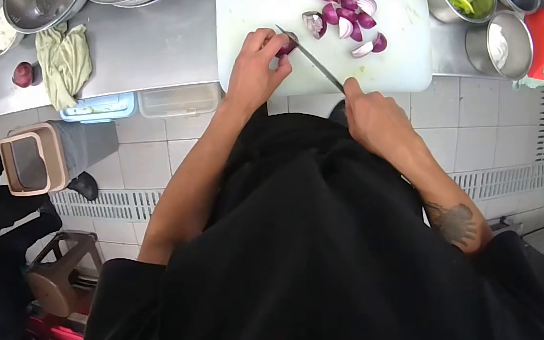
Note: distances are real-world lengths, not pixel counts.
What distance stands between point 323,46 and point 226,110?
20.1cm

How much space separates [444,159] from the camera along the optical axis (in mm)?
1388

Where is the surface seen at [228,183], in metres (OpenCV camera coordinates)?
(-0.059, 0.019, 0.410)

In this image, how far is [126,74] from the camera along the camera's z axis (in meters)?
0.525

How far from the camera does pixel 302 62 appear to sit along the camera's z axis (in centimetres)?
49.3

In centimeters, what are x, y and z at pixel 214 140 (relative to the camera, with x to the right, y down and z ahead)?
(-8.1, -4.1, 41.6)

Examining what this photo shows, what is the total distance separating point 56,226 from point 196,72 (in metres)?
1.839

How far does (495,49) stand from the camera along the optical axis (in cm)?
48.2

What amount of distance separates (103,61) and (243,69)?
1.082ft

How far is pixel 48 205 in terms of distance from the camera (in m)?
1.577

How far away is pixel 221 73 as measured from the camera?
49.6cm

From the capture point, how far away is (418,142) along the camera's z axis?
349 millimetres

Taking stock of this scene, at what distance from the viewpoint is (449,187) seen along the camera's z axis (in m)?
0.339

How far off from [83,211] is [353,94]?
1.793 metres

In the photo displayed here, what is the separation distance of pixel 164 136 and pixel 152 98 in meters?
0.531

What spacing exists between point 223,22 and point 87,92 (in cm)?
32.8

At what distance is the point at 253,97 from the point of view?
1.391ft

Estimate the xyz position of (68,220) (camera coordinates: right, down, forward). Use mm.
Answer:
(-1327, 353, 1610)
